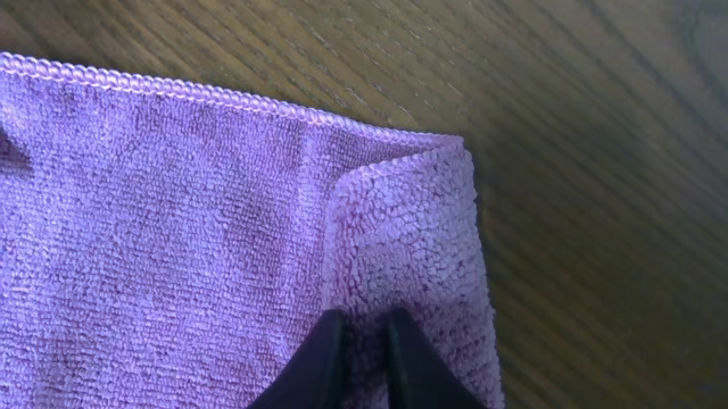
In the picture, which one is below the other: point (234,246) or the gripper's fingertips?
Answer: In the picture, the gripper's fingertips are below point (234,246).
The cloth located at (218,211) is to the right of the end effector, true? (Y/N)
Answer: N.
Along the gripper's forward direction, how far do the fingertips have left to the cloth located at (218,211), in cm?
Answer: Something like 3.0 cm.
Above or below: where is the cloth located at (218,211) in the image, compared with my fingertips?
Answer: The cloth located at (218,211) appears above the fingertips in the image.
